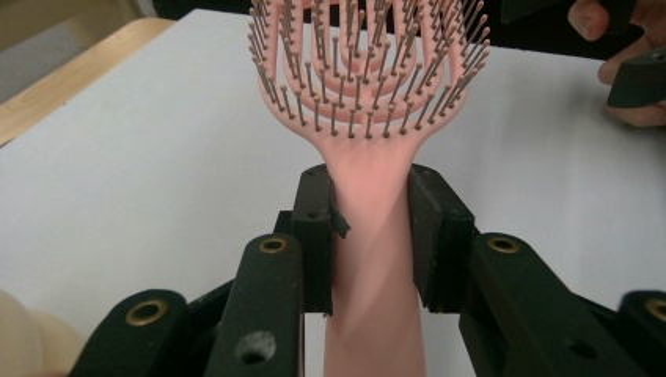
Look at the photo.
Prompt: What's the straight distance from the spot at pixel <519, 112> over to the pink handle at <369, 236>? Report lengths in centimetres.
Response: 22.4 cm

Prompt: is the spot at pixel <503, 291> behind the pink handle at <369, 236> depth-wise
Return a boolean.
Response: false

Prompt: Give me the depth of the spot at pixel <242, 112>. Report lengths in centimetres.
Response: 27.9 cm

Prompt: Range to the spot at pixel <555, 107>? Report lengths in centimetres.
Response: 26.0 cm

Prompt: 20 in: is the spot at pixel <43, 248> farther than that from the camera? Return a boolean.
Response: false

